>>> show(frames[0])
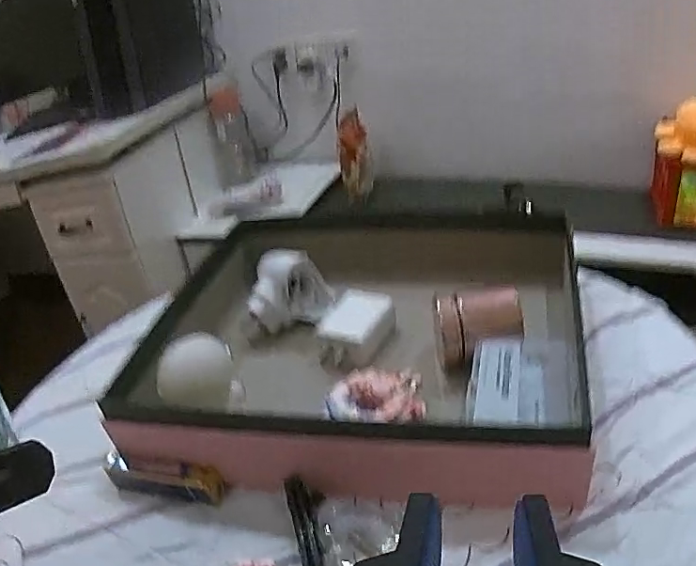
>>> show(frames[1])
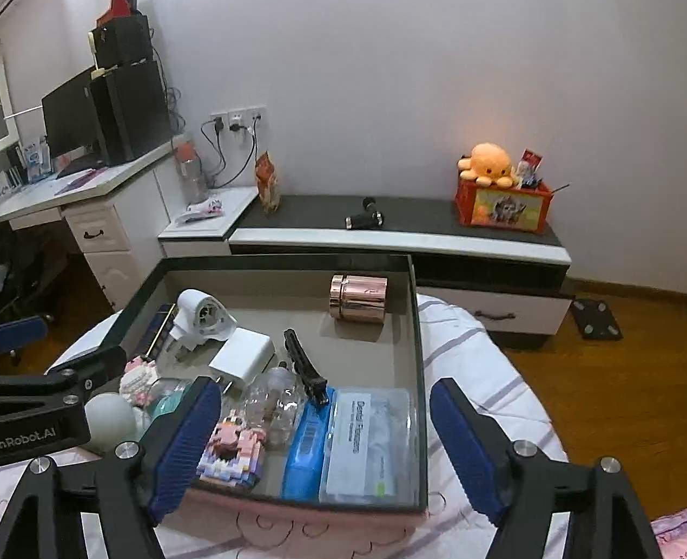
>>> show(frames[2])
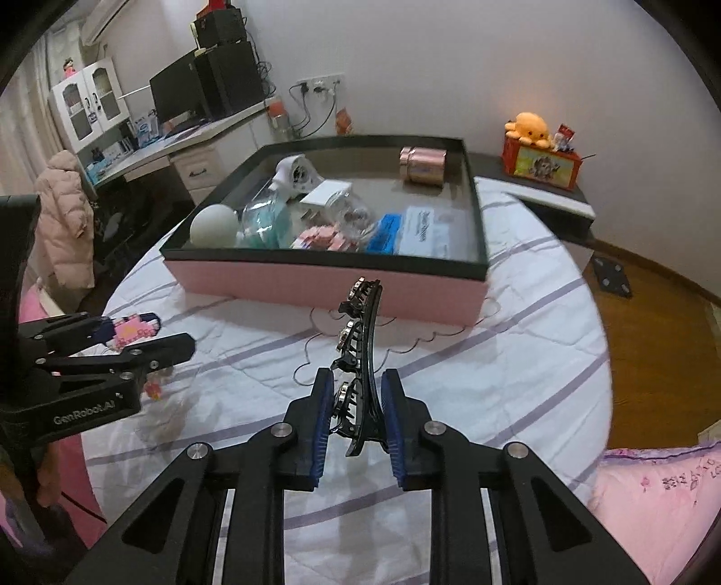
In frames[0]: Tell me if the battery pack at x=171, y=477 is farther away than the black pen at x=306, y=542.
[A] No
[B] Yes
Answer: B
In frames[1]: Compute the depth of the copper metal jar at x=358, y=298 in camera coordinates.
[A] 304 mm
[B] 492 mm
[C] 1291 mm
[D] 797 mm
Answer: A
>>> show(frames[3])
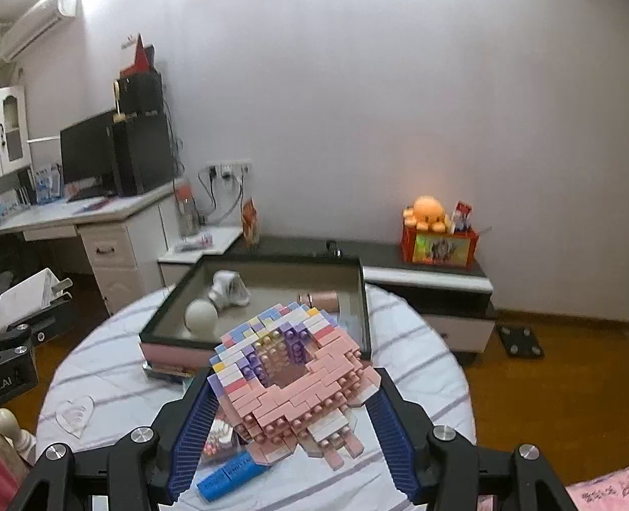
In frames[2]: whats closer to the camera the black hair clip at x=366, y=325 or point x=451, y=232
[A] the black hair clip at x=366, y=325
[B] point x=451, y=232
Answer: A
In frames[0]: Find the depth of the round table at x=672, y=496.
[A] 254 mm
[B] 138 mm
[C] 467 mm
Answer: A
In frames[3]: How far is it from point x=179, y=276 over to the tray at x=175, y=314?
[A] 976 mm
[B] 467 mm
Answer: A
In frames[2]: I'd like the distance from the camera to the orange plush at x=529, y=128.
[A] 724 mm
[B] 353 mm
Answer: A
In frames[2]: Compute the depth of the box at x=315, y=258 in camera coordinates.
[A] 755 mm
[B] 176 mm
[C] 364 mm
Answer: B
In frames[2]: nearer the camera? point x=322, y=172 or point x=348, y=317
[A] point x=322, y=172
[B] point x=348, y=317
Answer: B
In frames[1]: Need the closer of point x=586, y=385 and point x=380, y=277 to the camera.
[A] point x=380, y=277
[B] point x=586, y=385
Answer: A
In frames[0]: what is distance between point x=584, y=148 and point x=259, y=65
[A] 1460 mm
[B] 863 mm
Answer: B
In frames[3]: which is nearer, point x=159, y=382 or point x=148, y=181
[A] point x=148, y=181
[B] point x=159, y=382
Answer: B
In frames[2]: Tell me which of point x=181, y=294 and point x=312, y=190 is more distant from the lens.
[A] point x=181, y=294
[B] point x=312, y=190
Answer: B
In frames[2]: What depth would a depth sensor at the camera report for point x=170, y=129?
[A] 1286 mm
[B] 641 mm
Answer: A
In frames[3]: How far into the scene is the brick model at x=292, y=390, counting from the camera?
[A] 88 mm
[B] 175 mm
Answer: A
